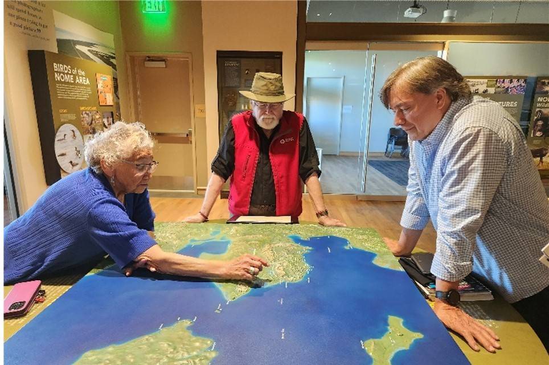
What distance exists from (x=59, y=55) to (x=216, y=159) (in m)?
2.23

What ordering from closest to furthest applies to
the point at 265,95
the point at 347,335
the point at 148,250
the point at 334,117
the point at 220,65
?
the point at 347,335, the point at 148,250, the point at 265,95, the point at 220,65, the point at 334,117

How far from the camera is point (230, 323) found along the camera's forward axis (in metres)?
0.95

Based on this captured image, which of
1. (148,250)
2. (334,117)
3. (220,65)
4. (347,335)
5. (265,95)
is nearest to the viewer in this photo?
(347,335)

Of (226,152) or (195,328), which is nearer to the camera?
(195,328)

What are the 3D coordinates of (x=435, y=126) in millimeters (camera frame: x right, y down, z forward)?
(553, -193, 1149)

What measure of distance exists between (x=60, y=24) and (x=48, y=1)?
0.76 feet

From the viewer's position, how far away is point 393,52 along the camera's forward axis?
4980mm

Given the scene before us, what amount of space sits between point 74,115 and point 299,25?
9.53 ft

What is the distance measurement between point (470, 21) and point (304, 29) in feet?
7.31

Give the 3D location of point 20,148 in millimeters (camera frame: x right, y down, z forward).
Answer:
(-2170, -292, 2863)

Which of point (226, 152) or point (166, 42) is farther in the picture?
point (166, 42)

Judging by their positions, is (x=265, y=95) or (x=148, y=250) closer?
(x=148, y=250)

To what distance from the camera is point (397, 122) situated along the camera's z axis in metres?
1.22

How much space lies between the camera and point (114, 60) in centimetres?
459

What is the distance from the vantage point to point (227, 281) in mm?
1181

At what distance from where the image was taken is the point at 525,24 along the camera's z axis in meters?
4.41

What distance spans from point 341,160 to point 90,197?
6268mm

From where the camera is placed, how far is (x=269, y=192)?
6.57 feet

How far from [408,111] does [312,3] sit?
13.3 ft

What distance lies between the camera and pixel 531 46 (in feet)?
14.9

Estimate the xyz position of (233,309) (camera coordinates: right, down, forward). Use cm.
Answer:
(-12, 38, 101)

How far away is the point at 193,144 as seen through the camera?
5.16 metres
